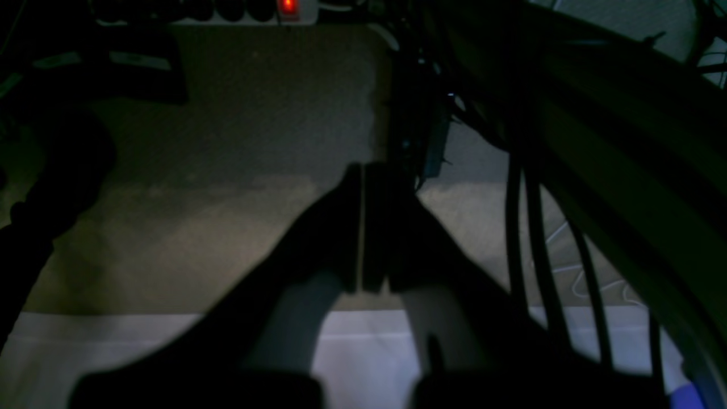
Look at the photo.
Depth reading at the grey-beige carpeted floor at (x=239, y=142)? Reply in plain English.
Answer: It's roughly 0.553 meters from the lens.
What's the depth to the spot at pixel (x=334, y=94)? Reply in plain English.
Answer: 0.511 meters, roughly.
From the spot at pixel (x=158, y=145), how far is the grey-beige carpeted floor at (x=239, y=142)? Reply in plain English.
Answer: Roughly 0.145 meters in a straight line.
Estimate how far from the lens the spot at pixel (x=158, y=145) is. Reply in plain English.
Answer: Roughly 0.549 meters from the viewpoint.
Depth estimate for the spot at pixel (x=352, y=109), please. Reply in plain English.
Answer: Its depth is about 0.527 meters.
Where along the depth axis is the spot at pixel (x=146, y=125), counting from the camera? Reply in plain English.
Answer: Looks like 0.527 meters.
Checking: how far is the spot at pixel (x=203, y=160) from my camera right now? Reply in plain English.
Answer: That's 0.569 meters.
